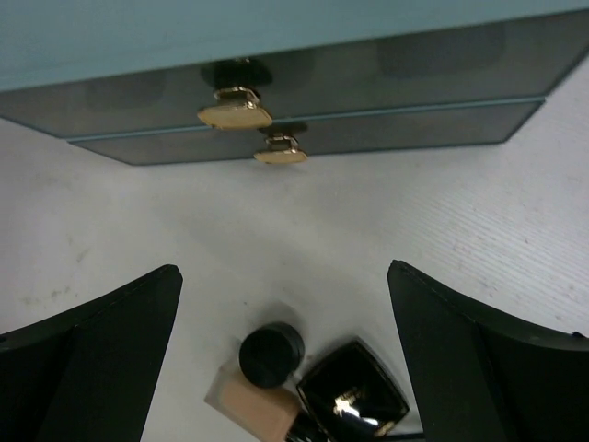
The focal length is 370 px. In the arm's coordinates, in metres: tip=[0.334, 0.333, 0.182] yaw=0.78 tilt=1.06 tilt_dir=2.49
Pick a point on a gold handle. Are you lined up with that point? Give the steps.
Gold handle: pixel (237, 110)
Spot straight below the gripper: (338, 277)
Error right in the image ≈ -0.029 m
Error up in the image ≈ 0.084 m
Image right, in the arm's axes = (cos(yaw), sin(yaw)) = (cos(0.78), sin(0.78)) = (0.711, 0.703)
Image up, in the arm's axes = (-sin(yaw), cos(yaw)) = (-0.703, 0.711)
Move = error right × image right + error up × image up = -0.029 × (0.711, 0.703) + 0.084 × (-0.703, 0.711) = (-0.080, 0.039) m
Goal = tip + move = (0.334, 0.333) + (-0.080, 0.039) = (0.254, 0.372) m
Distance to move = √((-0.080)² + 0.039²) = 0.089 m
Lined up (within 0.02 m)? 0.089 ≥ 0.02, so no
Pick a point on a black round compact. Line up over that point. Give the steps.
Black round compact: pixel (272, 352)
Spot straight below the gripper: (338, 277)
Error right in the image ≈ -0.048 m
Error up in the image ≈ -0.055 m
Image right, in the arm's axes = (cos(yaw), sin(yaw)) = (cos(0.78), sin(0.78)) = (0.711, 0.703)
Image up, in the arm's axes = (-sin(yaw), cos(yaw)) = (-0.703, 0.711)
Move = error right × image right + error up × image up = -0.048 × (0.711, 0.703) + (-0.055) × (-0.703, 0.711) = (0.005, -0.073) m
Goal = tip + move = (0.334, 0.333) + (0.005, -0.073) = (0.339, 0.260) m
Distance to move = √(0.005² + (-0.073)²) = 0.073 m
Already lined up (within 0.02 m)? 0.073 ≥ 0.02, so no
